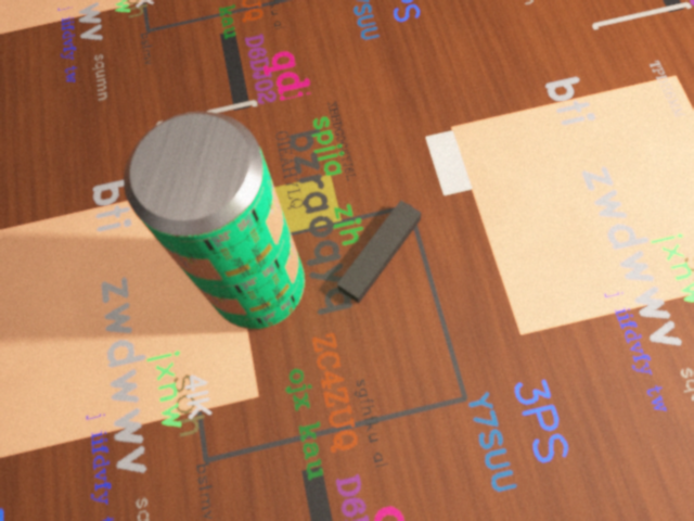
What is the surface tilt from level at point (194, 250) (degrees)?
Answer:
90
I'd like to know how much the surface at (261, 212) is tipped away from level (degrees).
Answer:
90
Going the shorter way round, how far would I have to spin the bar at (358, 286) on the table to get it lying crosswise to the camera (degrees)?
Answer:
54
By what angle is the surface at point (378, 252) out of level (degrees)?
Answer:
0
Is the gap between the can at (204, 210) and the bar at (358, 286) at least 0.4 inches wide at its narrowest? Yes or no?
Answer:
Yes.
